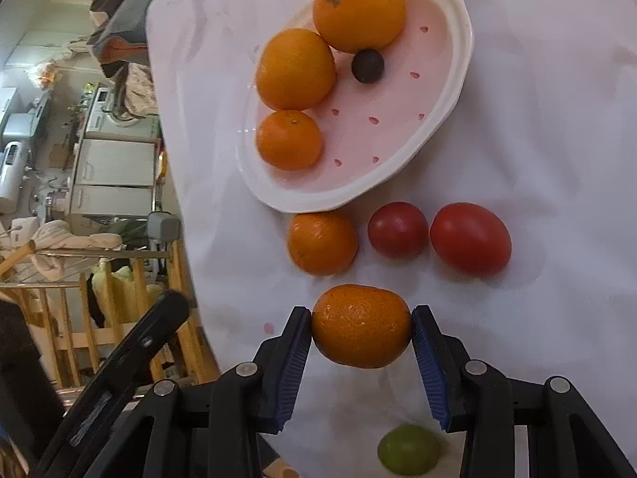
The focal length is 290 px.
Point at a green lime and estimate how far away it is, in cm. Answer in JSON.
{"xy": [408, 450], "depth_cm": 11.5}
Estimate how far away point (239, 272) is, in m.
0.227
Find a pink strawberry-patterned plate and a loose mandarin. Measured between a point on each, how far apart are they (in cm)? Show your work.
Pink strawberry-patterned plate: at (298, 203), depth: about 17.0 cm
Loose mandarin: at (322, 242), depth: about 15.6 cm
Gap in the image plane: about 2.9 cm
Depth gap = 17.0 - 15.6 = 1.4 cm
Distance = sqrt(gap in the image plane^2 + depth gap^2) = sqrt(2.9^2 + 1.4^2) = 3.2 cm
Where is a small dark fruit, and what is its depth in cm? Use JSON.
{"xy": [368, 65], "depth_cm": 16.2}
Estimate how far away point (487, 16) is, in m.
0.117
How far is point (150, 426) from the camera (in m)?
0.048
